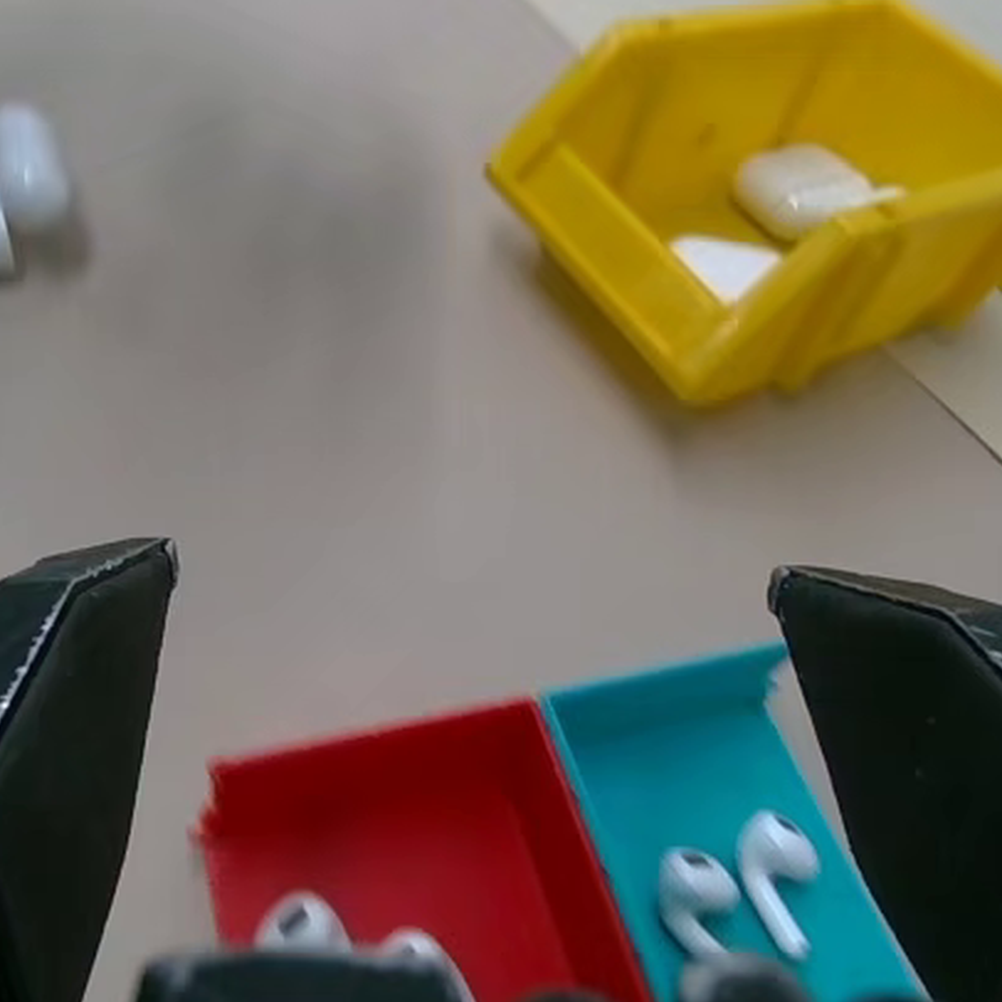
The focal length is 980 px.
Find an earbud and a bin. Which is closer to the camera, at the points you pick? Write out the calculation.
Earbud: at (699, 889), depth ≈ 19.9 cm
Bin: at (623, 161), depth ≈ 33.6 cm
Depths: 19.9 < 33.6
Closer to the camera: earbud
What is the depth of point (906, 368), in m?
0.333
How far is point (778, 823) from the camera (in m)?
0.211
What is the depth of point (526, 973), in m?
0.192
